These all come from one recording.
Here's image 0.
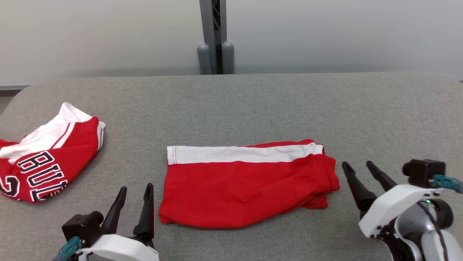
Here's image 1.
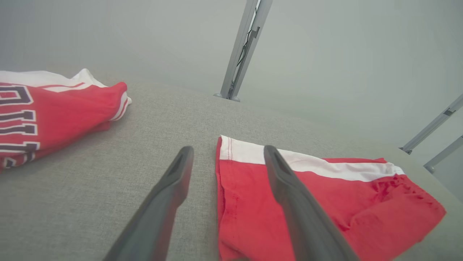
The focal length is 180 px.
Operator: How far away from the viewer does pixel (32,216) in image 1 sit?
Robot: 0.137 m
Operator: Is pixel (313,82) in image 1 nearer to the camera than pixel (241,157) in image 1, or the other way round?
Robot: pixel (241,157) in image 1
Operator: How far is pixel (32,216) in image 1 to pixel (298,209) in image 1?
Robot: 0.206 m
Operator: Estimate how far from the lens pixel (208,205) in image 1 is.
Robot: 0.191 m
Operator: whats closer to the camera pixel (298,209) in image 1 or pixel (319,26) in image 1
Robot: pixel (298,209) in image 1
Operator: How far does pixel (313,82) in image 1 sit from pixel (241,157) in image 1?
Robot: 0.595 m
